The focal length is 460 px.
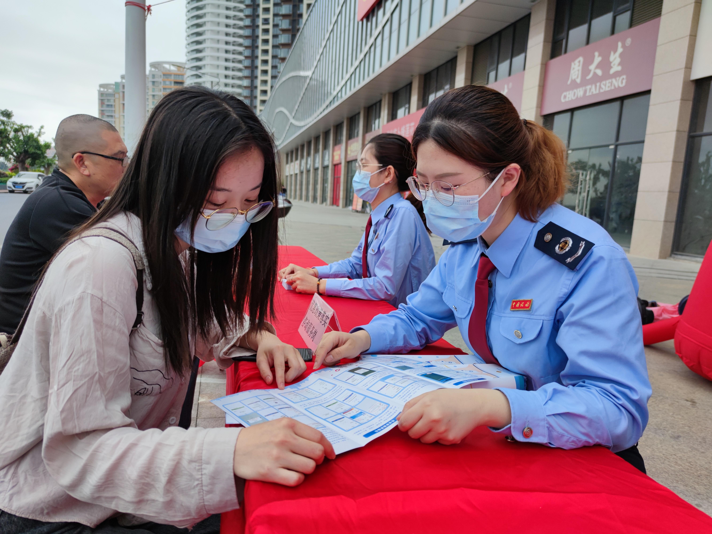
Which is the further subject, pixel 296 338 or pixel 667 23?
pixel 667 23

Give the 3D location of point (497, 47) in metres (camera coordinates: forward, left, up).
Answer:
(12.42, -3.85, 5.98)

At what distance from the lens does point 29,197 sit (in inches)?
90.4

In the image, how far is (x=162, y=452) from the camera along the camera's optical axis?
0.72 m

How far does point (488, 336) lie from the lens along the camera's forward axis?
4.08ft

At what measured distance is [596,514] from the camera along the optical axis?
0.72 m

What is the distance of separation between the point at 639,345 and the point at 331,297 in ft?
5.15

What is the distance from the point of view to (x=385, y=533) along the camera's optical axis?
2.15 feet

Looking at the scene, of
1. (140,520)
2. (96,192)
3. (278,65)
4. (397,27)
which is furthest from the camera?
(278,65)

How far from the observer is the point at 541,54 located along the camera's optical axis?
33.8 feet

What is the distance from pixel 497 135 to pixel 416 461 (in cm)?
83

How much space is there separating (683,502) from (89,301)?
1033 mm

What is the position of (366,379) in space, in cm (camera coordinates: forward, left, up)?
(112, -3, -28)

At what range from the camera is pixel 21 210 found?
2.20 meters

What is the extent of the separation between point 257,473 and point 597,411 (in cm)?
66

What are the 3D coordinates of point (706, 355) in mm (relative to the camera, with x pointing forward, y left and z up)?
(2680, -2054, -522)

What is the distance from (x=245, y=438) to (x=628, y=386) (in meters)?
0.77

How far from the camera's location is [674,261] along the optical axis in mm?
7809

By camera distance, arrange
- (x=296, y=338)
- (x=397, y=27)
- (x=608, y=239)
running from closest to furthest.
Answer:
1. (x=608, y=239)
2. (x=296, y=338)
3. (x=397, y=27)

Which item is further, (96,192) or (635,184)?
(635,184)

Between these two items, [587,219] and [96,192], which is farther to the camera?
[96,192]

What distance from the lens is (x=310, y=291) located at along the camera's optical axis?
240 cm

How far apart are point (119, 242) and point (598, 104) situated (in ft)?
33.8
